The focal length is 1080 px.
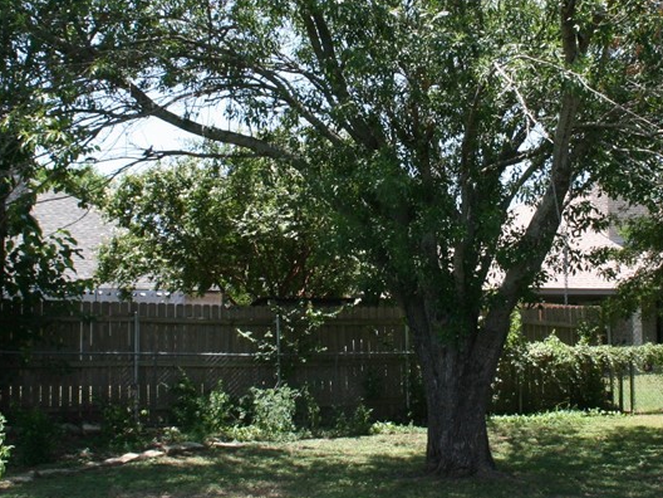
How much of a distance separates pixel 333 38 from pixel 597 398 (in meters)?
12.2

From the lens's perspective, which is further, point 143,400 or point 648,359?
point 648,359

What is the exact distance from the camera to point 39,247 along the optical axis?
1387cm

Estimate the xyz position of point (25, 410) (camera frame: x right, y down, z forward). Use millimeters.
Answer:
(-3876, 2036, 14365)

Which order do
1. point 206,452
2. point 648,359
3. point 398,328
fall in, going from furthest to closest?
point 648,359 → point 398,328 → point 206,452

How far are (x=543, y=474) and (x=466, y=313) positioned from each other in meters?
2.17

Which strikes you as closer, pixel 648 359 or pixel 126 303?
pixel 126 303

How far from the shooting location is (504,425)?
17740mm

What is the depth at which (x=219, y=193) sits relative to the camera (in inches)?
702

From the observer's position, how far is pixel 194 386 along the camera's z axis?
16039 mm

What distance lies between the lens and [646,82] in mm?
10261

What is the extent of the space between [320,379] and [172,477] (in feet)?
18.2

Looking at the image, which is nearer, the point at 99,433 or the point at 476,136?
the point at 476,136

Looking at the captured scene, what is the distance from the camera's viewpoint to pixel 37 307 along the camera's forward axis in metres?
14.3

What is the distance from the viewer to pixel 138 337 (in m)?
15.7

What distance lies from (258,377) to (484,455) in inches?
226

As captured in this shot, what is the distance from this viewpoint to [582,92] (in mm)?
9303

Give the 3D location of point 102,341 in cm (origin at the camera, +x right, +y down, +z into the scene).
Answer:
(-313, 125, 1533)

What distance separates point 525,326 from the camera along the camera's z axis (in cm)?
2161

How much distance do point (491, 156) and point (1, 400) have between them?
7168 millimetres

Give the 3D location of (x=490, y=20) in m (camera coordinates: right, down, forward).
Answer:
(1.59, -2.29, 10.67)

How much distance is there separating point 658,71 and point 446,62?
6.85 ft

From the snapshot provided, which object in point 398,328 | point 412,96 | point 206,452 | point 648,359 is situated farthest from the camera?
point 648,359
